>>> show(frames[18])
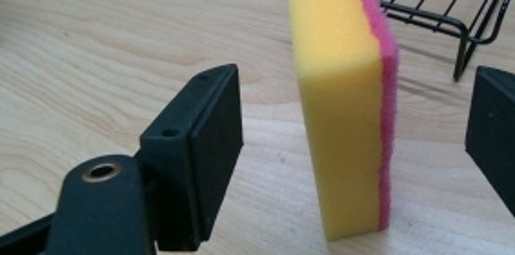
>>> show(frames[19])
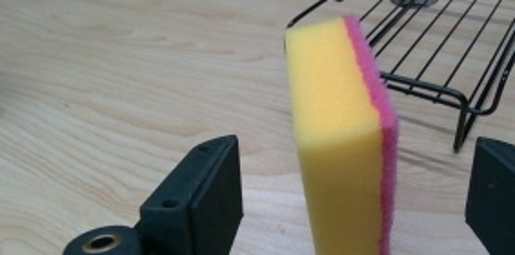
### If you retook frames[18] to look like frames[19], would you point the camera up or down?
up

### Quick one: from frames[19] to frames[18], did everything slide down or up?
up

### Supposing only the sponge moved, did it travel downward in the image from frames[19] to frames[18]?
no

